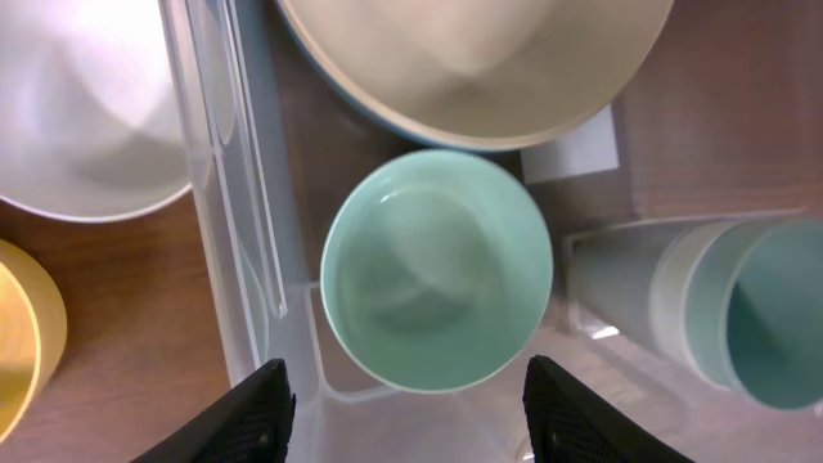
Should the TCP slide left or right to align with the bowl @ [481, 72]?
Right.
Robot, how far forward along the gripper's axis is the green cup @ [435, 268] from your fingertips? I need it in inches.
5.8 in.
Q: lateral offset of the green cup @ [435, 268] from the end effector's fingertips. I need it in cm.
Right 1.4 cm.
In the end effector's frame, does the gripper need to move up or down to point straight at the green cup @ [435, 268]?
Down.
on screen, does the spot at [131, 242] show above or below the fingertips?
Above.
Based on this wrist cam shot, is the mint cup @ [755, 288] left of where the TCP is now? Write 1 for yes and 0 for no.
0
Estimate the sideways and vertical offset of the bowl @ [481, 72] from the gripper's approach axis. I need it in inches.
Right 1.6 in / up 1.9 in.
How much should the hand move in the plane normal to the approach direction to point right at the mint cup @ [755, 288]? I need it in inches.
Right 6.9 in / down 1.8 in.
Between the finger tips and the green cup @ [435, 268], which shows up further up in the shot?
The green cup @ [435, 268].
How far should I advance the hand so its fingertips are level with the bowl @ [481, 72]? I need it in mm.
184 mm.
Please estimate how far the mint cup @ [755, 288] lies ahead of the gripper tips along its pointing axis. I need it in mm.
107 mm.
